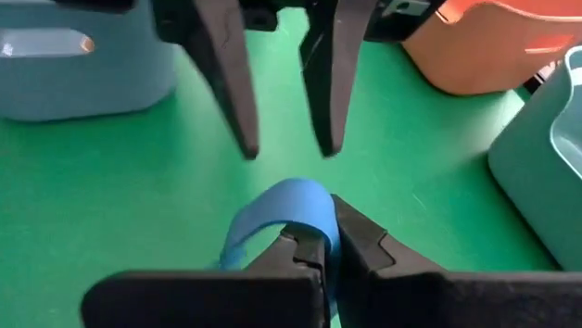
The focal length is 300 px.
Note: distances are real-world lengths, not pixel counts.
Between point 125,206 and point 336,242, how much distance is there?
0.21m

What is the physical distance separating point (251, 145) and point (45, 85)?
8.04 inches

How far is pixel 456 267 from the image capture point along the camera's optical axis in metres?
0.26

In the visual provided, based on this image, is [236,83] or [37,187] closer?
[236,83]

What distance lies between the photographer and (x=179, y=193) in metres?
0.25

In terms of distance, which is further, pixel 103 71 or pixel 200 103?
pixel 200 103

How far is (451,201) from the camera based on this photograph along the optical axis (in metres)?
0.29

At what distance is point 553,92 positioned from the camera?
0.24 metres

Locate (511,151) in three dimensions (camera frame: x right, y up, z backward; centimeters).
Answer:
(21.4, 1.2, -28.8)

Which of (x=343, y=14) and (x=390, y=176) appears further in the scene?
(x=390, y=176)

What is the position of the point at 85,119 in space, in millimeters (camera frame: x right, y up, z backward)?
(-188, 40, -273)

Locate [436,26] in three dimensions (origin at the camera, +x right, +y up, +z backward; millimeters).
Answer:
(169, 160, -344)

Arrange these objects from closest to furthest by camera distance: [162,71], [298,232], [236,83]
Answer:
[298,232] → [236,83] → [162,71]

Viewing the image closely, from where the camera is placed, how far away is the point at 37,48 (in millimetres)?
199

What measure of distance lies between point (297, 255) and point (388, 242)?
0.02 meters

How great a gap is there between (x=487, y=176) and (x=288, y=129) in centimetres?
22.0

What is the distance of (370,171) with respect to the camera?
298 millimetres

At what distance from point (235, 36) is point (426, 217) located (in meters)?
0.24

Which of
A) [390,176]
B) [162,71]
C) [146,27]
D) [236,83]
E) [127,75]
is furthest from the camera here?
[390,176]

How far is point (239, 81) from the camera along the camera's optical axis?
0.12m

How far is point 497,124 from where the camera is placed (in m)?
0.37

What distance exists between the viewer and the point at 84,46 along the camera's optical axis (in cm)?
20.9

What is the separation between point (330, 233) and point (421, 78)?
0.38 meters
